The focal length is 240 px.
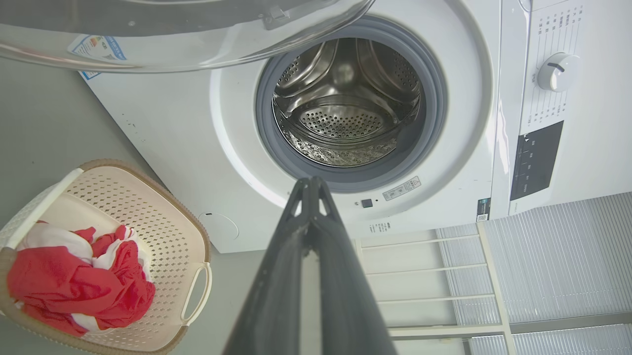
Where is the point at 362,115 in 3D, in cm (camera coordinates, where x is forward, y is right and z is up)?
(83.4, 16.3, 18.9)

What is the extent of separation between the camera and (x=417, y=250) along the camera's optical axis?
1.885 metres

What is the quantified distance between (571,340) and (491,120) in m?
2.310

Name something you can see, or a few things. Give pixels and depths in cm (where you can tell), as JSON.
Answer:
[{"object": "open washing machine", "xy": [163, 133], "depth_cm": 49.7}, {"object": "washing machine door", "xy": [173, 34]}]

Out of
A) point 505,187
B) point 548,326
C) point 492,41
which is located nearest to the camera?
point 492,41

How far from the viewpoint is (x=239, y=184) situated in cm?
55.1

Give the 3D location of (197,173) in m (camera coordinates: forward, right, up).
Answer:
(0.548, -0.265, -0.006)

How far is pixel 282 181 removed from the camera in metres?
0.553

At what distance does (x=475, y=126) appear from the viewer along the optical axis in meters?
0.425

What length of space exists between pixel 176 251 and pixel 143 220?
3.74 inches

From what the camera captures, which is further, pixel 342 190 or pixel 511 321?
pixel 511 321

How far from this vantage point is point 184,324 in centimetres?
42.0

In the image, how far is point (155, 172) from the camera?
22.21 inches

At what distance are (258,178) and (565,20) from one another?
0.594 metres

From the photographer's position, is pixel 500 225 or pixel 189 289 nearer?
pixel 189 289

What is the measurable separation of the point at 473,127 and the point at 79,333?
71.7 centimetres

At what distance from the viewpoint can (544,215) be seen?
70.33 inches

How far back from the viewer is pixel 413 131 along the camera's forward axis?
1.564 feet
